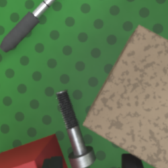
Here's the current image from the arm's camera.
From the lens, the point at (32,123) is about 17.5 cm away.
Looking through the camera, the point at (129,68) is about 10.9 cm away.
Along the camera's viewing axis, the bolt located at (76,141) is 15.7 cm out.
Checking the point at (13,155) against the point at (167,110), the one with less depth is the point at (167,110).
